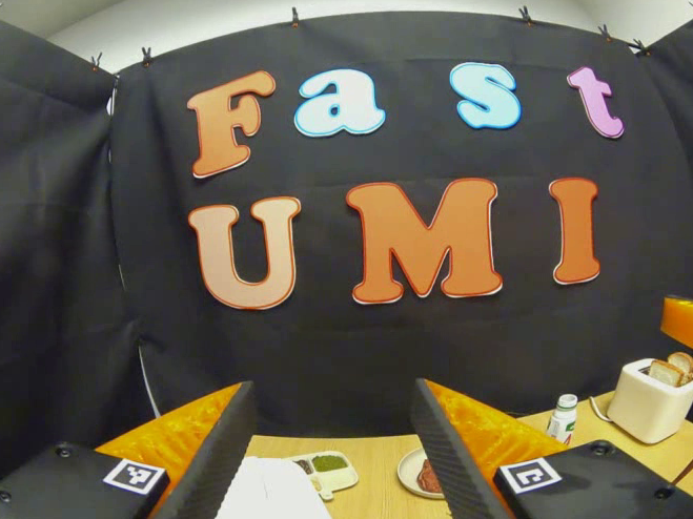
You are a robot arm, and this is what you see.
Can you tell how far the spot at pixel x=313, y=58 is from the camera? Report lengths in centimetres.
roughly 82 cm
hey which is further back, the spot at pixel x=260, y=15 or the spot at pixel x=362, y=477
the spot at pixel x=260, y=15
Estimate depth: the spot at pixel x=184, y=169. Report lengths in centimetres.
roughly 88 cm
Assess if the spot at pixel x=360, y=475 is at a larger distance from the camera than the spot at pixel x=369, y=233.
nope
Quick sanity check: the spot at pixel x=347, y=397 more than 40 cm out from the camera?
yep
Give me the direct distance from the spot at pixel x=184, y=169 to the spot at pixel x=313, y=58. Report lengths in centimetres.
roughly 54 cm
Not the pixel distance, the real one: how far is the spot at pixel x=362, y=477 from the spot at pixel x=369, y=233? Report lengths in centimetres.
roughly 62 cm
